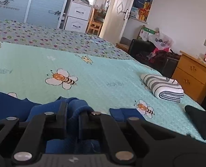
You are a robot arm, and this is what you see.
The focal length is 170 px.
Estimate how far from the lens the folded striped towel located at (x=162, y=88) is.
It's roughly 90 cm from the lens.
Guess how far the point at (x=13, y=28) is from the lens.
About 120 cm.
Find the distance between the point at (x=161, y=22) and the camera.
Roughly 255 cm.
